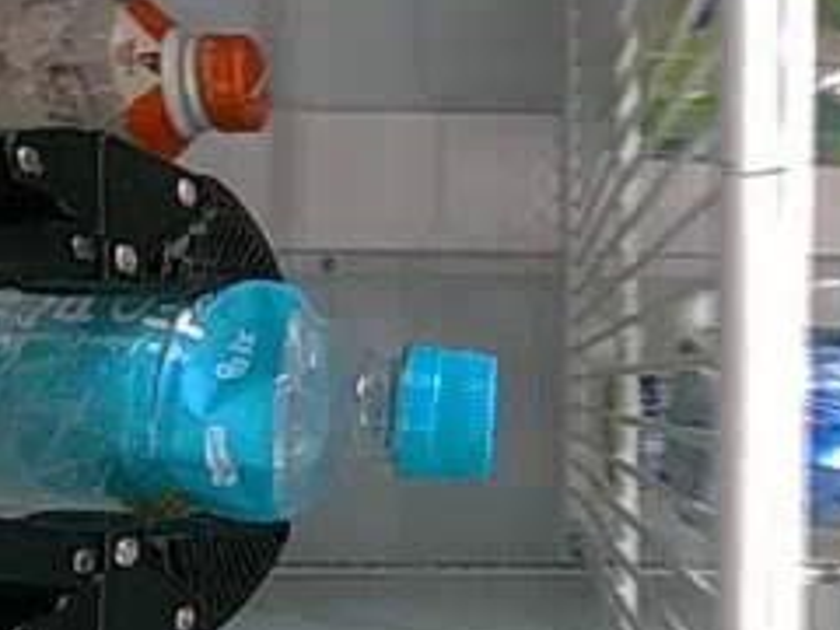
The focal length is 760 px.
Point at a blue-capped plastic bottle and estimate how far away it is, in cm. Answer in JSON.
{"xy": [152, 404], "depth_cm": 15.3}
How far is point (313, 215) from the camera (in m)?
0.458
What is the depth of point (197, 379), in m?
0.157
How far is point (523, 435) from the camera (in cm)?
47.0
